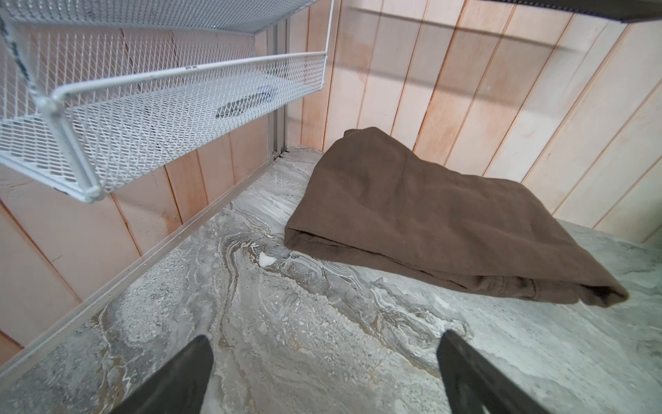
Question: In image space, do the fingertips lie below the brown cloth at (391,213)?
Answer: Yes.

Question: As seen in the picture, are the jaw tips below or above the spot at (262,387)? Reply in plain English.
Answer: The jaw tips appear above the spot at (262,387) in the picture.

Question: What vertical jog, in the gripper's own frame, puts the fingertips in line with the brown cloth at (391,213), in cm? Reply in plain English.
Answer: The up/down offset of the brown cloth at (391,213) from the tool axis, in the gripper's frame, is 5 cm down.

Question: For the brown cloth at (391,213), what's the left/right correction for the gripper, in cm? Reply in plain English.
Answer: The lateral shift required before the jaws line up with the brown cloth at (391,213) is 10 cm right.

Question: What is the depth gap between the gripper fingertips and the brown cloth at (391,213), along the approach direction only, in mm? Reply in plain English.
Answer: The fingertips would come level with the brown cloth at (391,213) after a forward move of 222 mm.

